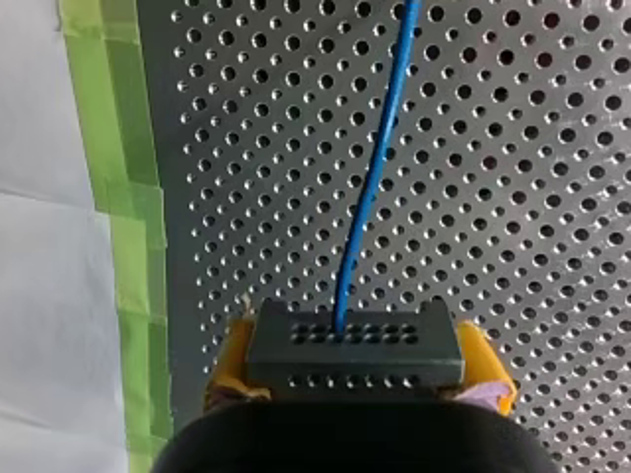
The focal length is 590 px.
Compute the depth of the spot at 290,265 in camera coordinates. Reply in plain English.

The scene depth at the spot at 290,265 is 412 mm.

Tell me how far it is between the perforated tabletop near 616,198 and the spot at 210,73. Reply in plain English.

The distance separating the perforated tabletop near 616,198 and the spot at 210,73 is roughly 253 mm.

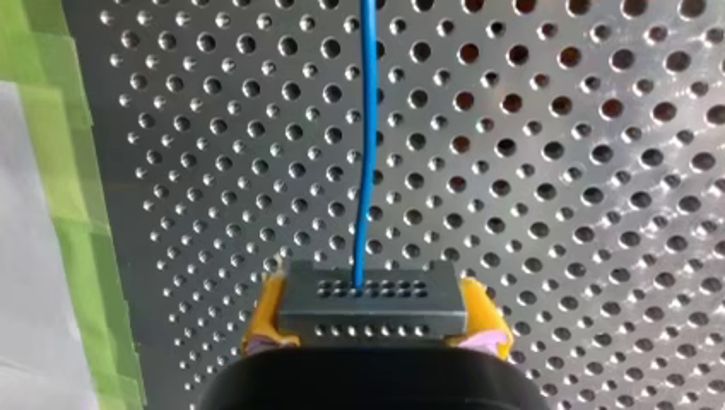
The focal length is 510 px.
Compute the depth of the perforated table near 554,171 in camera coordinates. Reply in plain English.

The scene depth at the perforated table near 554,171 is 233 mm.

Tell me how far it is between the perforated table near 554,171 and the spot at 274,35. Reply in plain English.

The distance separating the perforated table near 554,171 and the spot at 274,35 is roughly 141 mm.

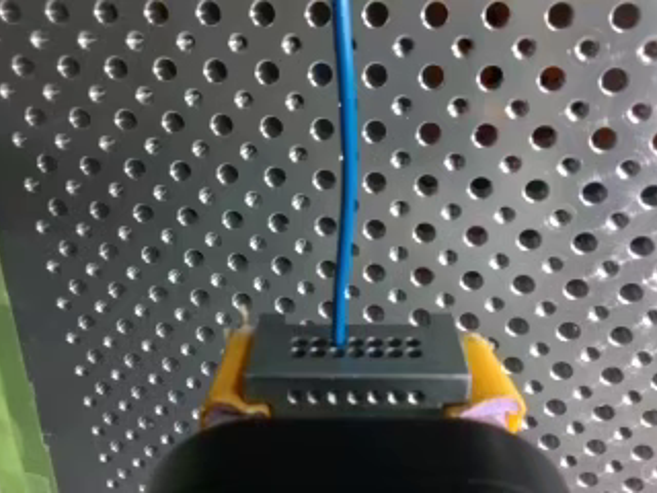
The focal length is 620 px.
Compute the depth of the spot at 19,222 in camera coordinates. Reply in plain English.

The scene depth at the spot at 19,222 is 285 mm.

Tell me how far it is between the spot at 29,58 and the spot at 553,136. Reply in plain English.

The distance separating the spot at 29,58 and the spot at 553,136 is roughly 202 mm.

